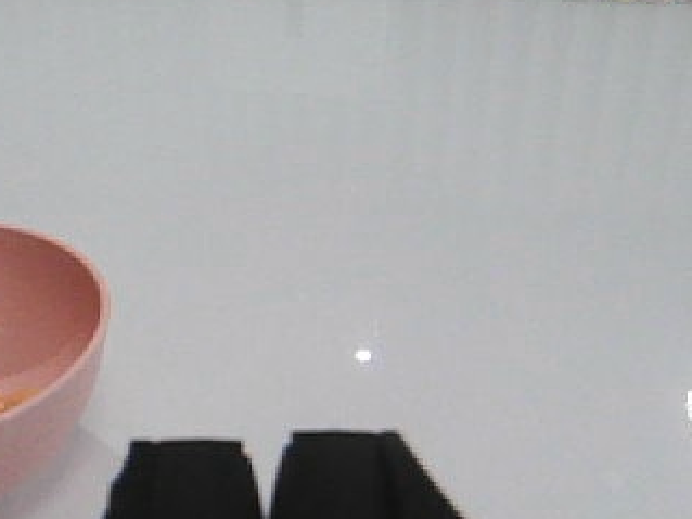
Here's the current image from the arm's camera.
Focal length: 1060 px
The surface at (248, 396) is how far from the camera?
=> 0.402 metres.
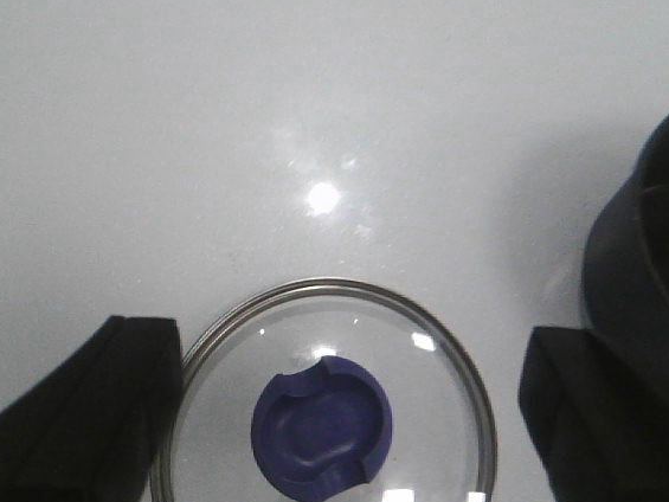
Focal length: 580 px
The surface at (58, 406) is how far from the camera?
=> 0.087 metres.
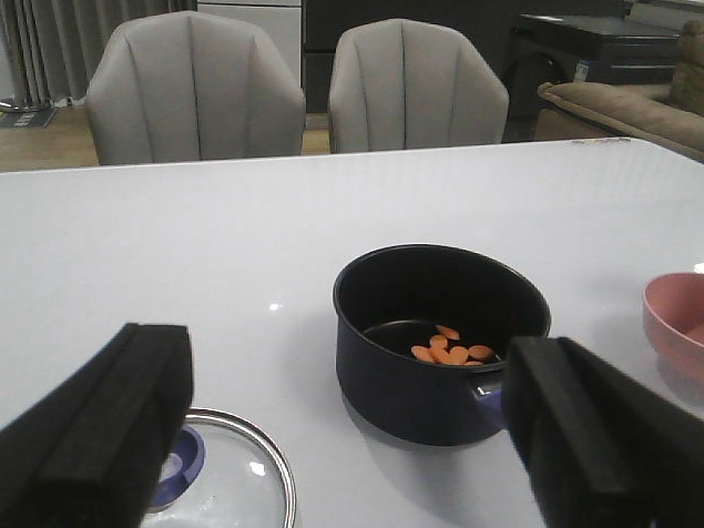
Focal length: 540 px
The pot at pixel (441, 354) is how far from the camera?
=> 0.505 metres.
